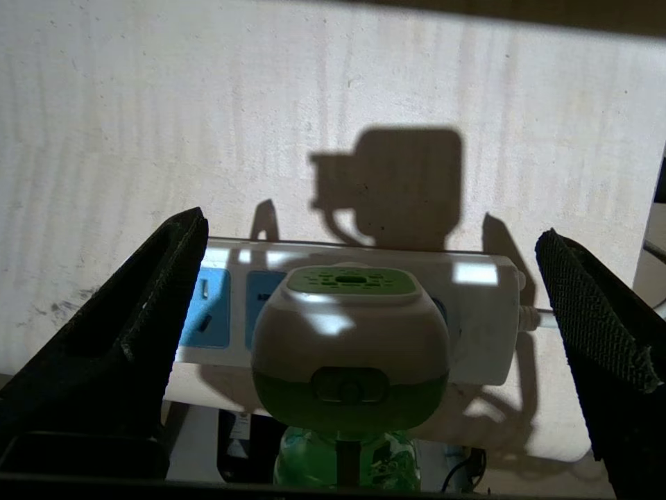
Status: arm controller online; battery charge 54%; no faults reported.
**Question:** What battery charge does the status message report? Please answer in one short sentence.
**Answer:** The reported battery charge is 54%.

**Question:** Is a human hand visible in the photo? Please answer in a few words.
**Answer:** No, none is visible.

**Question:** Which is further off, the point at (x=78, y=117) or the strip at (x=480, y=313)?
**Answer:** the point at (x=78, y=117)

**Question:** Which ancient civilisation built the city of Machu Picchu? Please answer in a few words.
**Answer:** The Inca civilisation

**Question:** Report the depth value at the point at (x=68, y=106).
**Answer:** about 9.3 inches

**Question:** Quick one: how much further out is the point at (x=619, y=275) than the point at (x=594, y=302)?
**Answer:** about 5.2 inches

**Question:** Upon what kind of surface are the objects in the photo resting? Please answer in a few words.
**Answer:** A pale, wood-grained surface

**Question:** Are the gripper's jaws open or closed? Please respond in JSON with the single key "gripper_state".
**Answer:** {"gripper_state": "open"}

